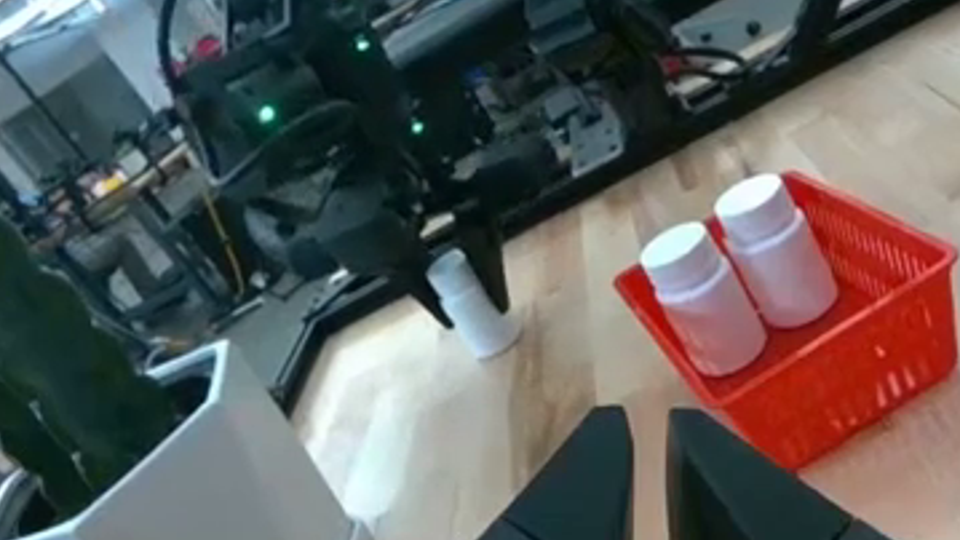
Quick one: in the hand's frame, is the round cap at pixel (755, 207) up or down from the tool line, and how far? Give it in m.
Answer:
Down: 0.05 meters.
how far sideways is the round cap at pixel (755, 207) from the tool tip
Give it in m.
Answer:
Right: 0.08 meters.
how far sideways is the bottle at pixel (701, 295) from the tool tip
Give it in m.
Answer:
Right: 0.05 meters.
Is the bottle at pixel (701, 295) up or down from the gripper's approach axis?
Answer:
Down.
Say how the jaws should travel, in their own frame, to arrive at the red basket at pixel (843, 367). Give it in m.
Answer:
Right: 0.10 meters, down: 0.09 meters and forward: 0.22 meters.
